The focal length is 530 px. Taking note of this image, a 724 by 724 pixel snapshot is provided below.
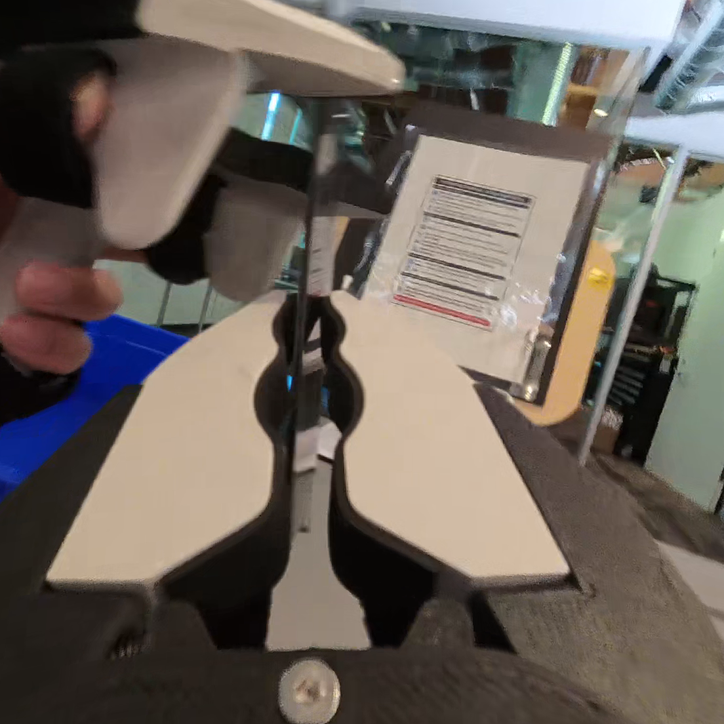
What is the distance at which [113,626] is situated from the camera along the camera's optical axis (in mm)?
59

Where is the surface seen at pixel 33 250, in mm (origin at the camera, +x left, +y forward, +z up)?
(94, 140, 32)

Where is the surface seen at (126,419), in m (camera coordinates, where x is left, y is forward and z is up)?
(0.040, 0.085, -0.009)

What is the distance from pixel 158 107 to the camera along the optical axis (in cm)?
11.0

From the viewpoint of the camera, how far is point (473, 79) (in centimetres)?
434.7

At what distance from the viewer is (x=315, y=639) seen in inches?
13.24

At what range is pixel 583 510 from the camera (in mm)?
77

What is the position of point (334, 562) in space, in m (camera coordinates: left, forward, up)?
(0.005, 0.082, -0.030)

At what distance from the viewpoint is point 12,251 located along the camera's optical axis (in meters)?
0.14

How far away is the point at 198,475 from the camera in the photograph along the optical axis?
77 mm

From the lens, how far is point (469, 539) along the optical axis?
0.07 m

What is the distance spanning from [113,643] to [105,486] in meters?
0.02

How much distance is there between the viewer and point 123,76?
0.368 feet
